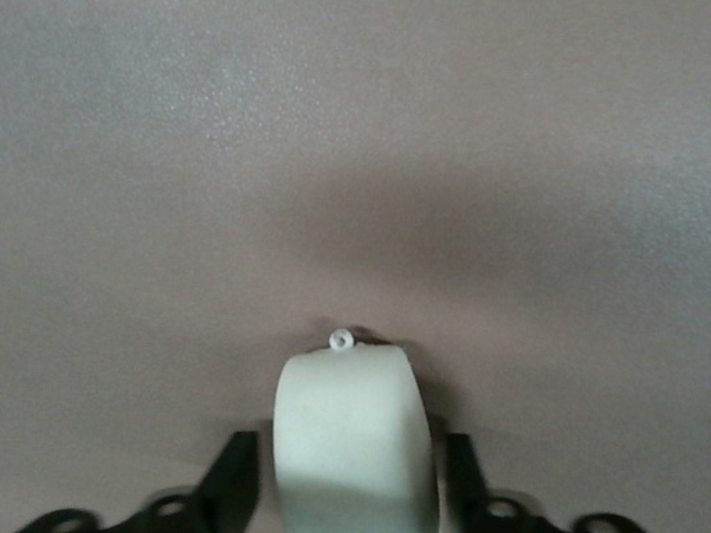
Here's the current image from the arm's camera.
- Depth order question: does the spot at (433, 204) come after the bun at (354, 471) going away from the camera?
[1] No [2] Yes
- 2
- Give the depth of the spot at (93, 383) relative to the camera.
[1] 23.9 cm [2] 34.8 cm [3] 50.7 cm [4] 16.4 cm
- 4
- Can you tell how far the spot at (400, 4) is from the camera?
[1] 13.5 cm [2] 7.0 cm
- 1
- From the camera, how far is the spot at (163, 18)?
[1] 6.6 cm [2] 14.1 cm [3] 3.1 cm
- 2
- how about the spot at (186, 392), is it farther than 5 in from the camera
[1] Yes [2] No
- 1
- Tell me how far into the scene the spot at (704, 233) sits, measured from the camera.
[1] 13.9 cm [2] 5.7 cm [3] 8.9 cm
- 1
